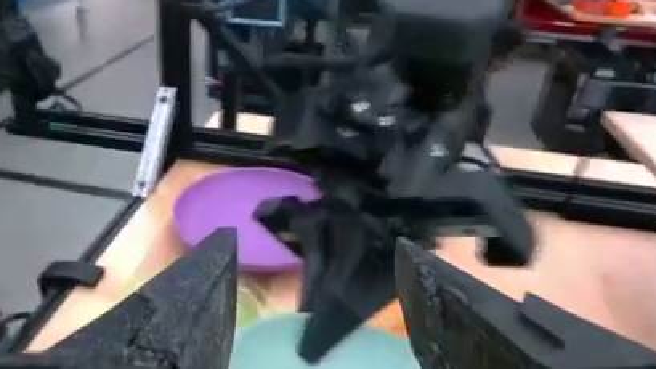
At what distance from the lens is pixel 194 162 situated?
2.295ft

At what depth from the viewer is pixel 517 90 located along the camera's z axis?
3.466 meters

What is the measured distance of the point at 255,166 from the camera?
703 millimetres

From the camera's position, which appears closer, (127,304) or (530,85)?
(127,304)

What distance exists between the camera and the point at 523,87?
3501mm

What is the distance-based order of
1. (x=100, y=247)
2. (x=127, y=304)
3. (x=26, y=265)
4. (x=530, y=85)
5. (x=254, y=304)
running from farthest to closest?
(x=530, y=85)
(x=26, y=265)
(x=100, y=247)
(x=254, y=304)
(x=127, y=304)

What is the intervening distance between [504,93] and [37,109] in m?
3.115

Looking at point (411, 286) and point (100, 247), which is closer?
point (411, 286)

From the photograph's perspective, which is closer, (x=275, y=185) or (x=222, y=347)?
(x=222, y=347)

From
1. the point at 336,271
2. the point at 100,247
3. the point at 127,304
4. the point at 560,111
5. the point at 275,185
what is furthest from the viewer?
the point at 560,111

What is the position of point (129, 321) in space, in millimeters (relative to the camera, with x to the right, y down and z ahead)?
(-25, 18, 64)

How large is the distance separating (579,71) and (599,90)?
14.7 centimetres

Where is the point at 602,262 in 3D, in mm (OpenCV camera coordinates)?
(291, 82, 605)

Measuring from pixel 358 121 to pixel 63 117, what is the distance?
0.628 metres

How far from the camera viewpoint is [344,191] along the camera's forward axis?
279mm

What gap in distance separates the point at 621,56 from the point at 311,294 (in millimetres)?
3032

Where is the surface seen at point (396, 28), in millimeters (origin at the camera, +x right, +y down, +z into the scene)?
(34, -79, 265)

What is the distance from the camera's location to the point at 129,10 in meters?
4.040

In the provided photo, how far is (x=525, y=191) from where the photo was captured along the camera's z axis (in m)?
0.687

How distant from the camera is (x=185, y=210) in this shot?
1.867 feet

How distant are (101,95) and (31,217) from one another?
50.55 inches

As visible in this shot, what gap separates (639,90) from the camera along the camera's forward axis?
2704 mm
